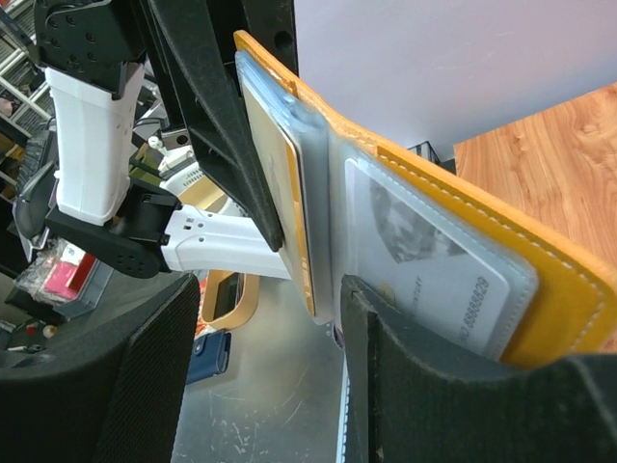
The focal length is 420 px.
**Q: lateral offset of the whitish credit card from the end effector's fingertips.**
Right 4.3 cm.

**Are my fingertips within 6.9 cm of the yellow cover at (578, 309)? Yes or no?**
No.

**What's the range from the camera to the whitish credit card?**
8.9 cm.

